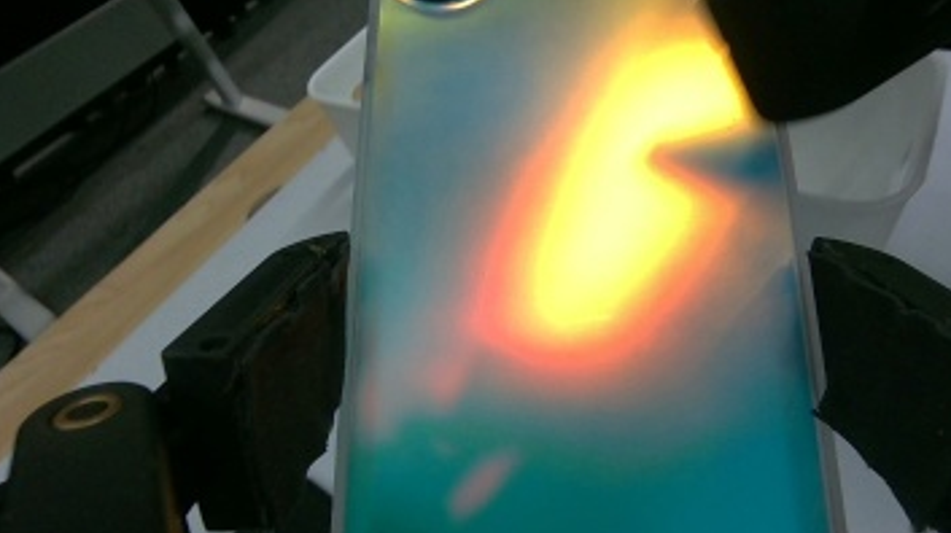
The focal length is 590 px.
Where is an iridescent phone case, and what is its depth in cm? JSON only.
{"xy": [580, 426], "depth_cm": 7.9}
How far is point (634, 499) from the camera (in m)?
0.078
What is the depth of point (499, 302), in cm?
8.3
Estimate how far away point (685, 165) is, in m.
0.089
